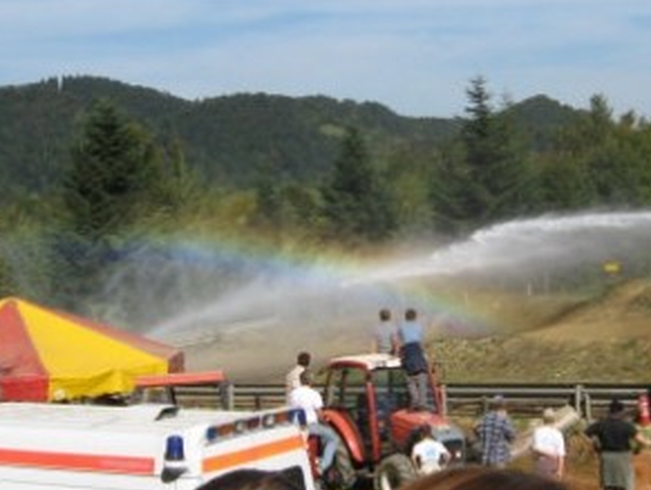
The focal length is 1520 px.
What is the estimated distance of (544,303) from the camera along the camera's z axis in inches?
2148

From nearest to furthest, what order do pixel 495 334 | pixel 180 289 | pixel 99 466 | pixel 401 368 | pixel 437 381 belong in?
1. pixel 99 466
2. pixel 401 368
3. pixel 437 381
4. pixel 495 334
5. pixel 180 289

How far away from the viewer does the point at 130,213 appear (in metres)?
72.2

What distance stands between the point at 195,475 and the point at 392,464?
997 centimetres

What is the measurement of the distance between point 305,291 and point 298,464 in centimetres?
4603

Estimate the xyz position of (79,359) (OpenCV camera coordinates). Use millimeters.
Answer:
(-3168, 1470, 19716)

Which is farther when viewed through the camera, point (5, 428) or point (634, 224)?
point (634, 224)

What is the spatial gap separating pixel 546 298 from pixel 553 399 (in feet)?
86.3

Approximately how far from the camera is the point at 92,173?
73036 millimetres

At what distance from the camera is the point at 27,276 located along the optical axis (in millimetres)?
64370

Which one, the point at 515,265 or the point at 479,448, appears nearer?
the point at 479,448

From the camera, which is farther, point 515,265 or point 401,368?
point 515,265

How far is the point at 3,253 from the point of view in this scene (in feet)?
213

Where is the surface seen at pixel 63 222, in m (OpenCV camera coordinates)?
(-12.81, -1.10, 74.98)

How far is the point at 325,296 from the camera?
55223 mm

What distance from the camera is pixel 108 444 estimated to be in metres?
10.6

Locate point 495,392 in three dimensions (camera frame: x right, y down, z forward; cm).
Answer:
(334, 290, 2977)

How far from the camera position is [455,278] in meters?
56.3

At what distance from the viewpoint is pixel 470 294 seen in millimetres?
56945

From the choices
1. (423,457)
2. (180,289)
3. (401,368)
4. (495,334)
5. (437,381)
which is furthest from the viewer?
(180,289)

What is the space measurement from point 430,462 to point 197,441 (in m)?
7.82

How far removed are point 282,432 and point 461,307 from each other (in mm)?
44318

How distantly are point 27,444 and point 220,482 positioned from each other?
25.4 ft
